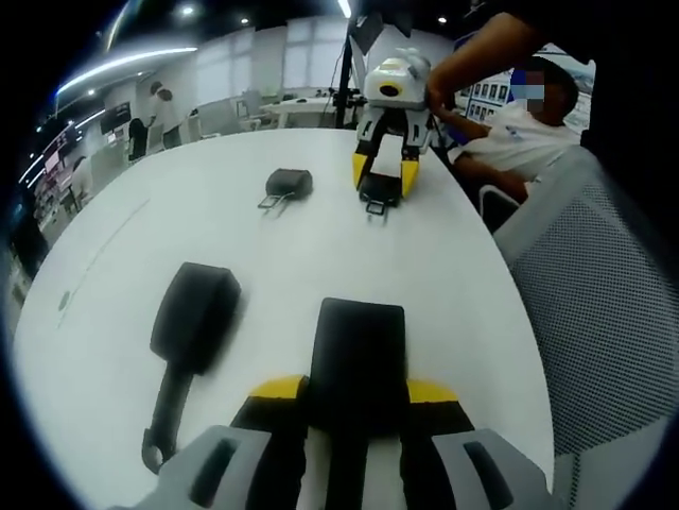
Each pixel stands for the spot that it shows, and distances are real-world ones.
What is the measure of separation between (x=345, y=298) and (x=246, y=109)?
9.707 ft

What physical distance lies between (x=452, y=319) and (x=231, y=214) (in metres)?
0.261

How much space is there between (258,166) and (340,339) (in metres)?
0.366

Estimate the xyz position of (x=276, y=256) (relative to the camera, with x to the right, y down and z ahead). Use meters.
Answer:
(-0.066, -0.016, 0.194)

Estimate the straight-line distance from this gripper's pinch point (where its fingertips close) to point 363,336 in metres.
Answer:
0.026

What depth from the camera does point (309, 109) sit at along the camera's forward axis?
155.7 cm

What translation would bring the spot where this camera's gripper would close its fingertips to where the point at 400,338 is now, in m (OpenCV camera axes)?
(0.024, -0.024, 0.001)

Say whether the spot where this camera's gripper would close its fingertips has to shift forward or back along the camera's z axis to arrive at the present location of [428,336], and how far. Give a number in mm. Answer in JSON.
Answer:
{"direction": "forward", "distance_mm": 35}

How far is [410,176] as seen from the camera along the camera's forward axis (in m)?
0.253

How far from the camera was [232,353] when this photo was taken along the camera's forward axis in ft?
0.426

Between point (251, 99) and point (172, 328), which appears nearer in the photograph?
point (172, 328)

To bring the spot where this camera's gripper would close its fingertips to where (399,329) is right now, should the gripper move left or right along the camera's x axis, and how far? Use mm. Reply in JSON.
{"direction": "right", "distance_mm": 24}

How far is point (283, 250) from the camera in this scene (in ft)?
0.657

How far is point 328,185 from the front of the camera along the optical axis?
298 mm

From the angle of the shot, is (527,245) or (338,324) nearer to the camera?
(338,324)

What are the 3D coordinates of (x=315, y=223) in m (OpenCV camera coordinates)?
(-0.036, -0.053, 0.231)

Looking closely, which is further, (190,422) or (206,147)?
(206,147)

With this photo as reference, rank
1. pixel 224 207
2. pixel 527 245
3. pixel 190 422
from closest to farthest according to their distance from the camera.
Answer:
pixel 190 422 < pixel 527 245 < pixel 224 207

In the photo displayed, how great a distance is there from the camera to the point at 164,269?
17.3 cm

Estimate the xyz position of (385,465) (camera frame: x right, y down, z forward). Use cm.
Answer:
(2.0, 10.7, 9.0)

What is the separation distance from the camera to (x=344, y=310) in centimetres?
12.5

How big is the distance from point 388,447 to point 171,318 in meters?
0.157

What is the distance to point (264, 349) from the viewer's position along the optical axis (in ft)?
0.444

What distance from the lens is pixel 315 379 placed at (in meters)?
0.102

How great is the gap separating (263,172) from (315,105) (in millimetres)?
1752

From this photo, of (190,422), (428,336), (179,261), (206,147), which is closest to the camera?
(190,422)

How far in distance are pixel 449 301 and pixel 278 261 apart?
0.150 meters
